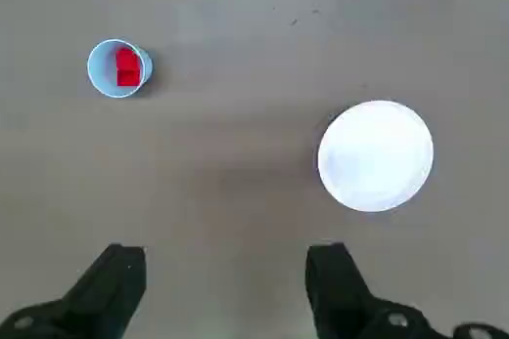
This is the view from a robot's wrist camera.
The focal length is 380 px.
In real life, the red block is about 2.2 in long.
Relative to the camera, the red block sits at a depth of 21.9 in.
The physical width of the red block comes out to 1.4 in.
